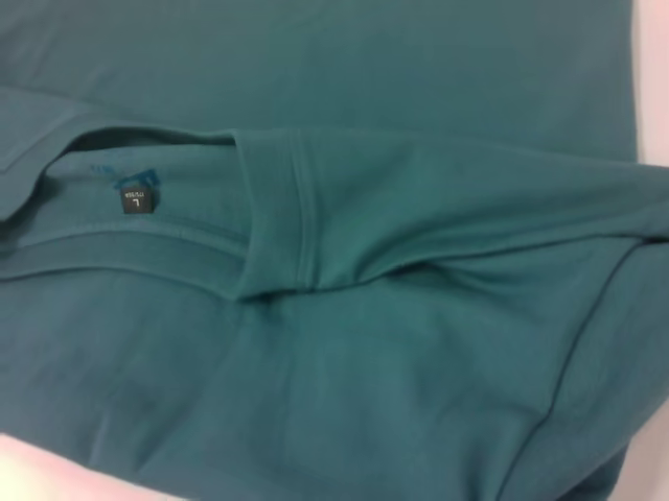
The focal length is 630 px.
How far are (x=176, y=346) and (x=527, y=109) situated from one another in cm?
22.1

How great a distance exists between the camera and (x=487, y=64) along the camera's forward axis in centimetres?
35.3

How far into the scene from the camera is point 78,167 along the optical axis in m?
0.367

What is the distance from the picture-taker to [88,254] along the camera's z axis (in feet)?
1.145

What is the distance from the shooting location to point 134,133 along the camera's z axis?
37.6 centimetres

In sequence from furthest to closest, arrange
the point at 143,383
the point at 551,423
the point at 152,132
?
the point at 152,132 → the point at 143,383 → the point at 551,423

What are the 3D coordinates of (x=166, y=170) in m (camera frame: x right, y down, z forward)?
(-0.097, -0.046, 0.355)

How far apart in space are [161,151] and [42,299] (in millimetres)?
103

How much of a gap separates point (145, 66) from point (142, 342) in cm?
18.9

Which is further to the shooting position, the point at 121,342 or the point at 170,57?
the point at 170,57

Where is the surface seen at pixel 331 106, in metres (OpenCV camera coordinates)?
(-0.005, -0.084, 0.364)

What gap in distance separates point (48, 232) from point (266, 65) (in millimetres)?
159

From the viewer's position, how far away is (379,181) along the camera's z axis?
32.4 centimetres

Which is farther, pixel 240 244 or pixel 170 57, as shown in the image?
pixel 170 57

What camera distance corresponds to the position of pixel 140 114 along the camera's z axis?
39.0 centimetres

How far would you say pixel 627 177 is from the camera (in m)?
0.303

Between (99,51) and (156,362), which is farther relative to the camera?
(99,51)

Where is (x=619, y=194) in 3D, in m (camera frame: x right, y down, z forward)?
(0.132, -0.027, 0.302)

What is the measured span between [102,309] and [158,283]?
1.22 inches

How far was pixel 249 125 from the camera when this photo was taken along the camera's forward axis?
1.213ft

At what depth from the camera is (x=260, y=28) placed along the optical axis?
400 millimetres

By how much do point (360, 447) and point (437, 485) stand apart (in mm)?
37

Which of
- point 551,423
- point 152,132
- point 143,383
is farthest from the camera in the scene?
point 152,132
